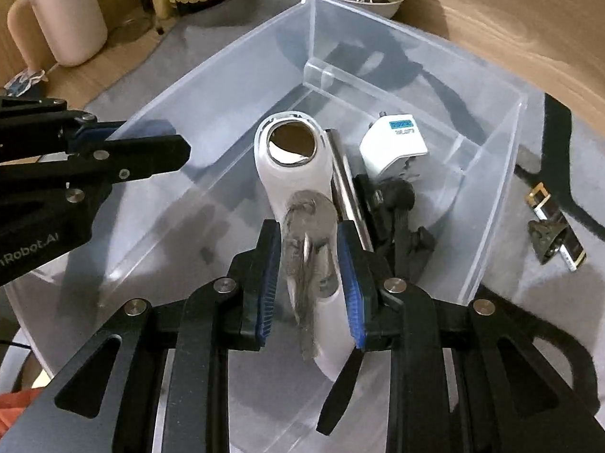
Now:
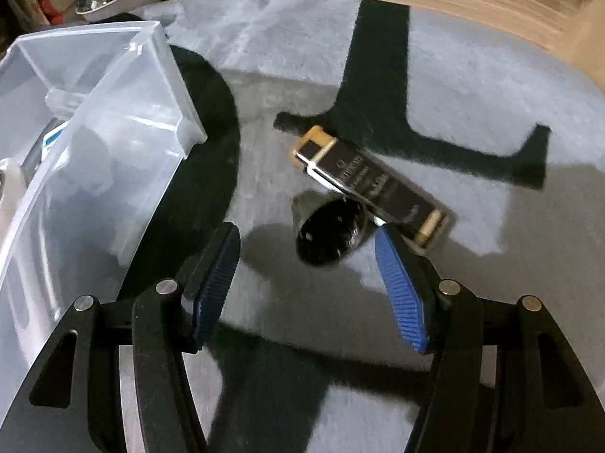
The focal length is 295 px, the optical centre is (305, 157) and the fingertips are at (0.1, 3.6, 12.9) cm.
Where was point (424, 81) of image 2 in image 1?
[578, 170]
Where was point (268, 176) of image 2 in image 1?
[514, 205]
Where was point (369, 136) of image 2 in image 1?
[557, 196]
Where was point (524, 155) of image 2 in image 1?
out of view
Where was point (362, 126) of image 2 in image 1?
[554, 189]
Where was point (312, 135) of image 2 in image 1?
[540, 188]
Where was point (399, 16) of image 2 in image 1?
[567, 117]
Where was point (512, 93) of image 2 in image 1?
out of view
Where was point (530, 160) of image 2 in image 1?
out of view
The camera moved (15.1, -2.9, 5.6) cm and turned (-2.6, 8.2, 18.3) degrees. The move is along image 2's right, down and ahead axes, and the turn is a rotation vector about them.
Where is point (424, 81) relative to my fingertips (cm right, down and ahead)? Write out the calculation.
Match in image 1: (578, 170)
Lens distortion: too large to triangulate
Depth ≈ 17.3 cm
Right of the camera ≈ 7.6 cm
Down from the camera ≈ -4.9 cm
From the fingertips = (right, down, depth) − fingertips = (7.6, -4.9, 17.3) − (0.1, 3.6, 12.9) = (7.5, -8.5, 4.4) cm
Would the fingertips close on that exact spot? no
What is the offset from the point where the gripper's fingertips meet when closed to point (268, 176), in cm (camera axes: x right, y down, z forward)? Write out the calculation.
Match in image 1: (514, 205)
Lens distortion: too large to triangulate
Depth ≈ 14.4 cm
Right of the camera = (x − centre x) × depth ÷ focal length = (268 − 305) × 14.4 ÷ 295 = -1.8 cm
Down from the camera = (y − centre y) × depth ÷ focal length = (176 − 157) × 14.4 ÷ 295 = 0.9 cm
From the fingertips = (right, down, depth) − fingertips = (-1.8, 0.9, 14.4) − (0.1, 3.6, 12.9) = (-1.9, -2.7, 1.5) cm
Would the fingertips close on that exact spot? no
